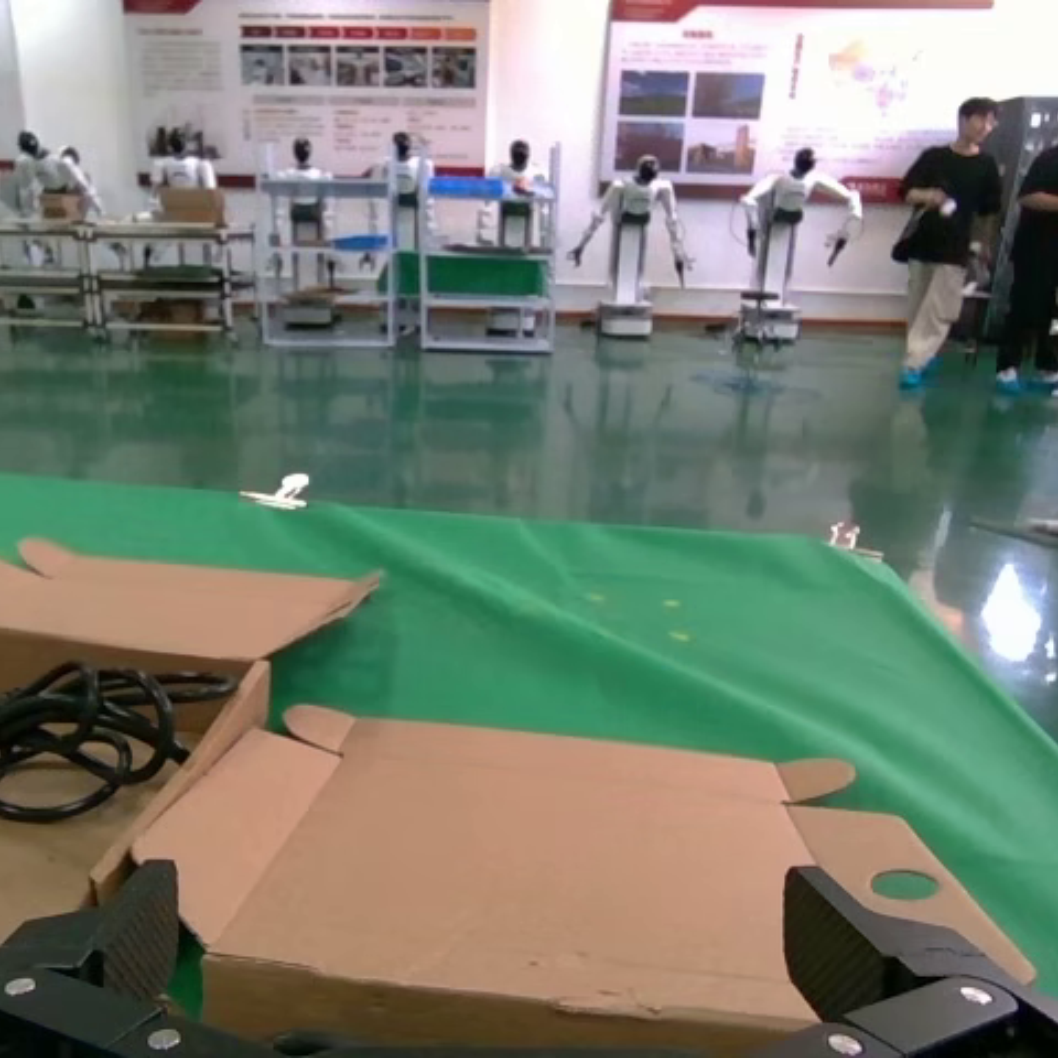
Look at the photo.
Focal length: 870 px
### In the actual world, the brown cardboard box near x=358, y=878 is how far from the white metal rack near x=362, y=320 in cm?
A string stretched from the brown cardboard box near x=358, y=878 to the white metal rack near x=362, y=320 would measure 526.5 centimetres.

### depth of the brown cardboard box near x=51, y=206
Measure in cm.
Looking through the camera, the brown cardboard box near x=51, y=206 is about 527.6 centimetres away.

